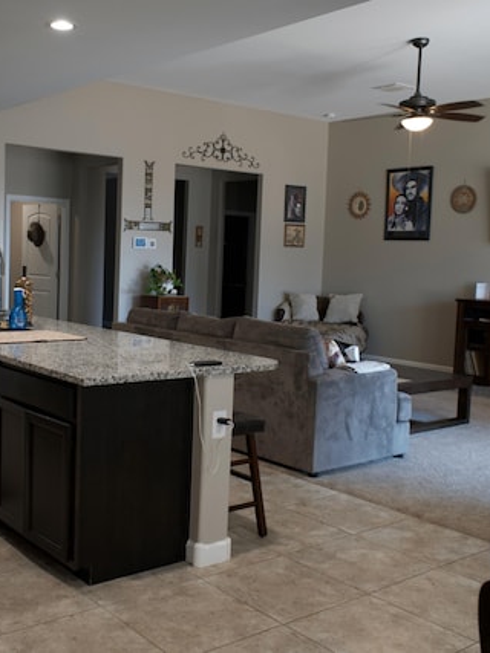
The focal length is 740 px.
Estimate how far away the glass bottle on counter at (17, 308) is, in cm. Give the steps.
Endpoints: (17, 287), (17, 330)
Physical size ≈ 24.2 cm
Size in pixels = 330 − 287 = 43 px
Depth = focal length × physical size ÷ size in pixels = 740 × 24.2 ÷ 43 = 416.5 cm
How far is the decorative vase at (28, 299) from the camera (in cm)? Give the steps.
Endpoints: (24, 265), (28, 326)
Physical size ≈ 35.3 cm
Size in pixels = √((28 − 24)² + (326 − 265)²) = 61 px
Depth = focal length × physical size ÷ size in pixels = 740 × 35.3 ÷ 61 = 428.2 cm
